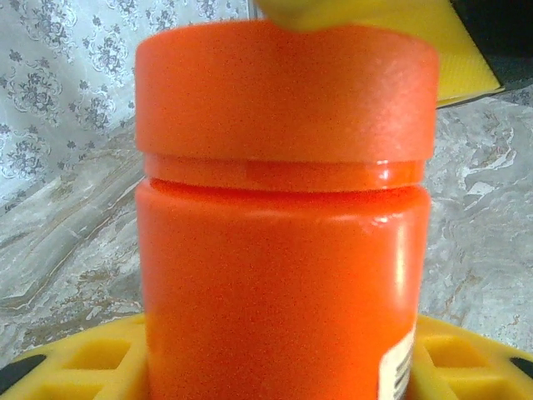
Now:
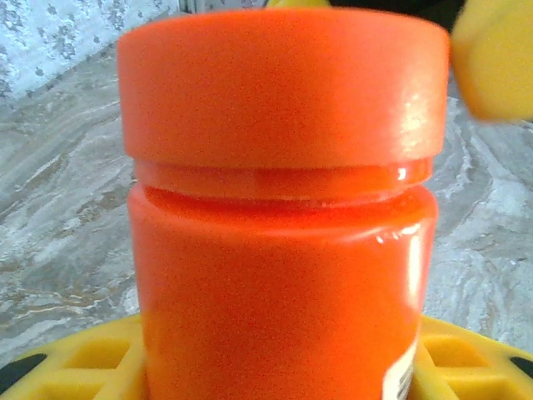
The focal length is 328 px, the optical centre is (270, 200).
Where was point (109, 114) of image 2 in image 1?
hidden
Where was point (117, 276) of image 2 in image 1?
hidden
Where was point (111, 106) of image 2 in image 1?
hidden
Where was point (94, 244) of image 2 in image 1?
hidden
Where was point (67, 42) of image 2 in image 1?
hidden
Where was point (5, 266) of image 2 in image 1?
[97, 275]
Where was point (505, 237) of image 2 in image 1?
out of view
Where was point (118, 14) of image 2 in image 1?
hidden
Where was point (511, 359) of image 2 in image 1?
on the gripper
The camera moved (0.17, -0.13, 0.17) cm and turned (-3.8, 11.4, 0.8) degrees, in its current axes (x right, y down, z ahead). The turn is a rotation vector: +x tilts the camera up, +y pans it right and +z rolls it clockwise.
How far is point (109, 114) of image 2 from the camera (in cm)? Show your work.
Match in image 1: hidden, so can't triangulate
Depth ≈ 45.0 cm
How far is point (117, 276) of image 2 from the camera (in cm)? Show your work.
Match in image 1: hidden, so can't triangulate
Depth ≈ 31.2 cm
